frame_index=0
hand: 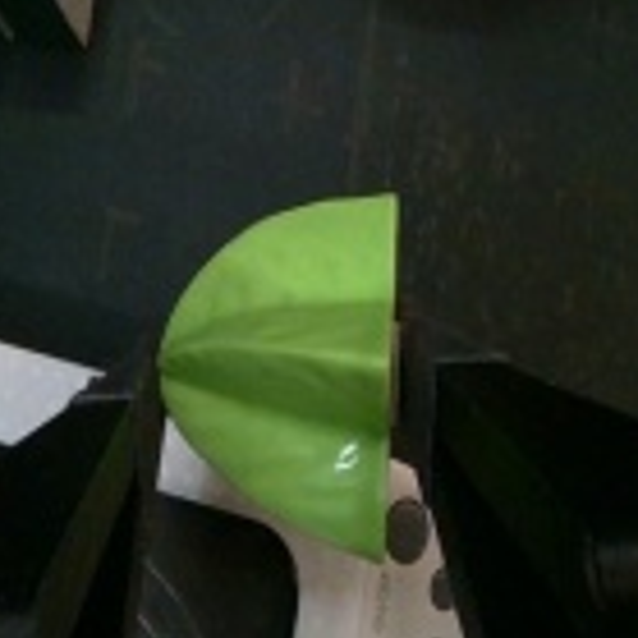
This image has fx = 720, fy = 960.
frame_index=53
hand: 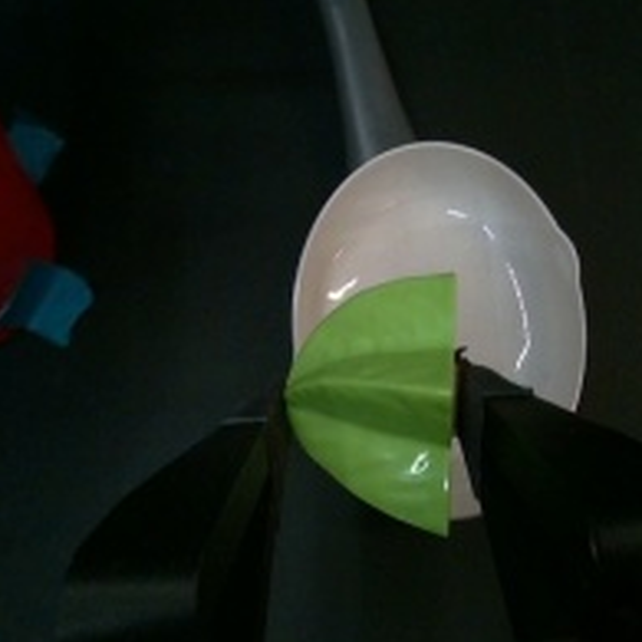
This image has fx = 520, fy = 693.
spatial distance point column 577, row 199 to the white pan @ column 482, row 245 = 5.9 centimetres
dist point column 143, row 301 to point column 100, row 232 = 3.3 centimetres
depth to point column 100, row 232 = 24.6 centimetres
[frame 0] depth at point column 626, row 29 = 24.5 centimetres
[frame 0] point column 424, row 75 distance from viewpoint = 24.1 centimetres
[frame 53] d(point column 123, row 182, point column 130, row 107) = 2.9 centimetres
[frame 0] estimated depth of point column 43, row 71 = 23.0 centimetres
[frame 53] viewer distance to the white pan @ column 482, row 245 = 22.9 centimetres
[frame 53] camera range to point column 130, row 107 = 25.6 centimetres
